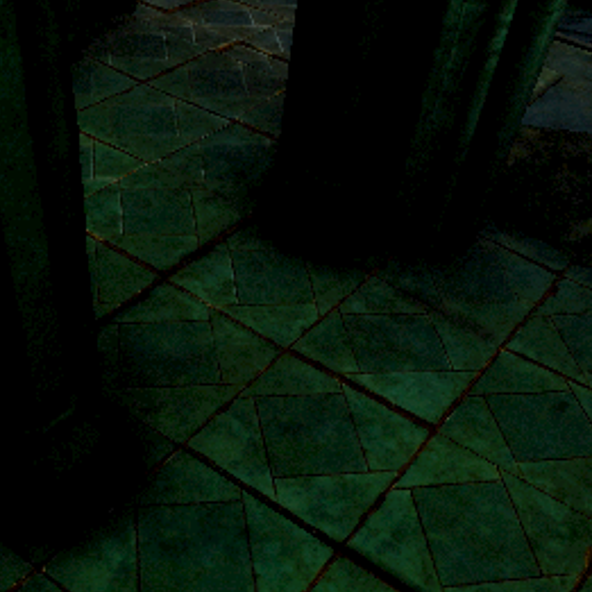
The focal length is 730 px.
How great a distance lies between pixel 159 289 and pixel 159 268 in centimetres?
13

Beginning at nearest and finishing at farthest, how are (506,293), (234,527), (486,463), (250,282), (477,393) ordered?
(234,527) → (486,463) → (477,393) → (250,282) → (506,293)

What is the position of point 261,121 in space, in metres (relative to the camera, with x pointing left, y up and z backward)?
(0.24, 1.12, -5.26)

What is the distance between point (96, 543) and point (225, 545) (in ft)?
1.61

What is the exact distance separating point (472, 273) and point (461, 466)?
1476 millimetres

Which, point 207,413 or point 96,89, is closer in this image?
point 207,413

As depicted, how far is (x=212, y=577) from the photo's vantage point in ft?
8.29

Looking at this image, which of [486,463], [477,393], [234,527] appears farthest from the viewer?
[477,393]

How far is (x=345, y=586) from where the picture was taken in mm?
2565

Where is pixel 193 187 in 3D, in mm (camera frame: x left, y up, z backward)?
(615, 610, -4516)

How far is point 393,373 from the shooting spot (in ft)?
11.4

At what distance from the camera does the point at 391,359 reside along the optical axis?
140 inches

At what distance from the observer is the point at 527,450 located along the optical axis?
325 cm

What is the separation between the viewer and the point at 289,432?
3128 millimetres

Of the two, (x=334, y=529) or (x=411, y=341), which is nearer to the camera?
(x=334, y=529)

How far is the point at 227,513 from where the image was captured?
276cm

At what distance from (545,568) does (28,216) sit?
2.23 metres

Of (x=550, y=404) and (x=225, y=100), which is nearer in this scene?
(x=550, y=404)

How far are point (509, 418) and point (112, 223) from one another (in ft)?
7.67

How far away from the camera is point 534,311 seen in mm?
4080

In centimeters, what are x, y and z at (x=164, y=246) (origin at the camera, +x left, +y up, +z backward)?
(72, 24, -402)

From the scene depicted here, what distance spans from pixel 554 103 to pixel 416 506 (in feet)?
15.5

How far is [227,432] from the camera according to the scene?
308 centimetres
